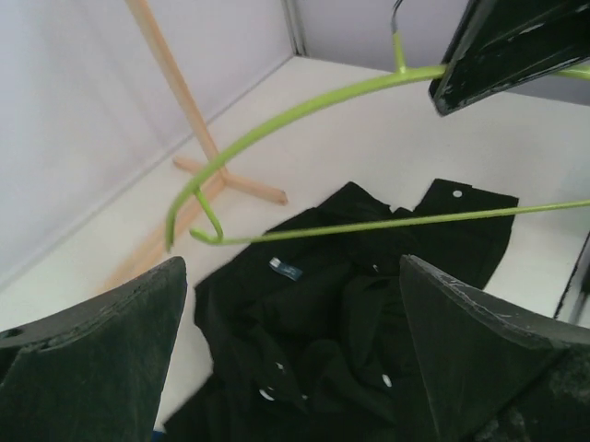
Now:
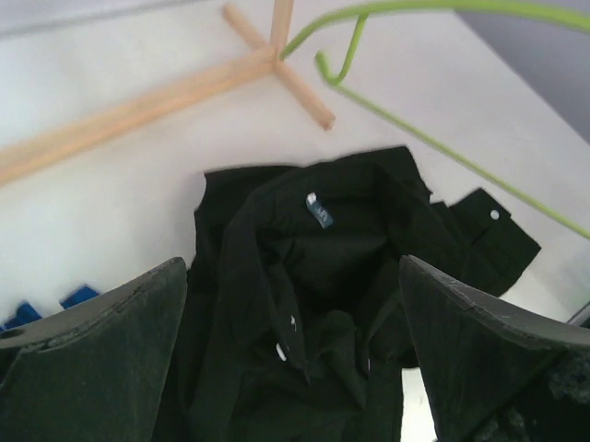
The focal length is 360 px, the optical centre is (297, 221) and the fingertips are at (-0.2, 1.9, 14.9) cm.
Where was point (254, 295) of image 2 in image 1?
[235, 358]
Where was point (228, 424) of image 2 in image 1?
out of view
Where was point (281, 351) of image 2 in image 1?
[266, 394]
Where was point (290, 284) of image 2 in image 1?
[270, 337]
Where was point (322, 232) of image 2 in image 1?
[291, 284]
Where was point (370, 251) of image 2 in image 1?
[338, 280]
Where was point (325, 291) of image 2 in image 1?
[315, 331]
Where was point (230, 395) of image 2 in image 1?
out of view
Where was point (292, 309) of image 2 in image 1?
[277, 357]
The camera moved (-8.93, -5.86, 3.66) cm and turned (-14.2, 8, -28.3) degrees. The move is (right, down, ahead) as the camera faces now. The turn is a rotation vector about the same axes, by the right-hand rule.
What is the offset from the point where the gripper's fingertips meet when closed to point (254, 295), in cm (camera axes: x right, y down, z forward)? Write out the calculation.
Match in image 1: (235, 358)
Lens distortion: small
Corrected for the turn = (235, 358) rotated by (14.2, -8, 28.3) degrees = (151, 213)
Parallax in x = 151 - 254 = -103 px
Pixels from centre = 151 - 297 = -146 px
Depth = (focal length * move right - pixels from centre * move ahead) / parallax = (360 * (-8.93) - (-146) * 3.66) / (-103) = (-3214.8 - (-534.36)) / (-103) = -2680.44 / (-103) = 26.0 cm
Right of the camera = (x - centre x) * depth / focal length = (254 - 297) * 26.0 / 360 = -3.1 cm
Down from the camera = (y - centre y) * depth / focal length = (295 - 221) * 26.0 / 360 = 5.3 cm
Offset = (right, down, depth) - fingertips = (-3.1, 5.3, 26.0) - (-0.2, 1.9, 14.9) = (-2.9, 3.4, 11.1) cm
Between the fingers? no
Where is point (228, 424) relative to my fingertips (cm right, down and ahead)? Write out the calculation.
Match in image 1: out of view, so can't triangulate
Estimated depth ~ 29.6 cm
Right of the camera ~ -5.8 cm
Down from the camera ~ 16.8 cm
Offset = (right, down, depth) - fingertips = (-5.8, 16.8, 29.6) - (-0.2, 1.9, 14.9) = (-5.6, 14.9, 14.7) cm
Between the fingers? no
